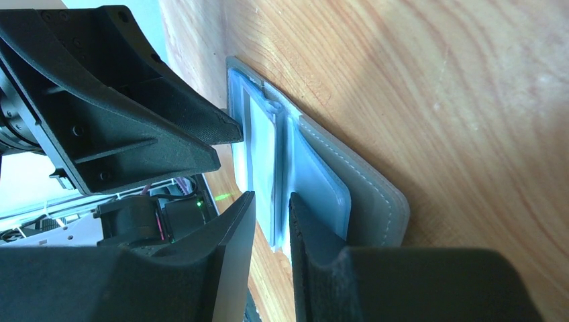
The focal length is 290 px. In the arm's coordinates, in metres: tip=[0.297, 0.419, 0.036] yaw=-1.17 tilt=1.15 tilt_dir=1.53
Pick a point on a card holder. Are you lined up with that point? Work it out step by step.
Card holder: at (291, 157)
Going straight down, the gripper lands at: (281, 194)
Gap right in the image ≈ 0.005 m
Gap up in the image ≈ 0.023 m
Image right, in the arm's axes = (cos(yaw), sin(yaw)) = (cos(-1.17), sin(-1.17)) = (0.390, -0.921)
Image up, in the arm's axes = (-sin(yaw), cos(yaw)) = (0.921, 0.390)
Move = gap right × image right + gap up × image up = 0.005 × (0.390, -0.921) + 0.023 × (0.921, 0.390) = (0.023, 0.004) m
New position = tip + move = (0.297, 0.419) + (0.023, 0.004) = (0.320, 0.423) m
Distance to move = √(0.023² + 0.004²) = 0.023 m
Lined up (within 0.02 m)? 0.023 ≥ 0.02, so no
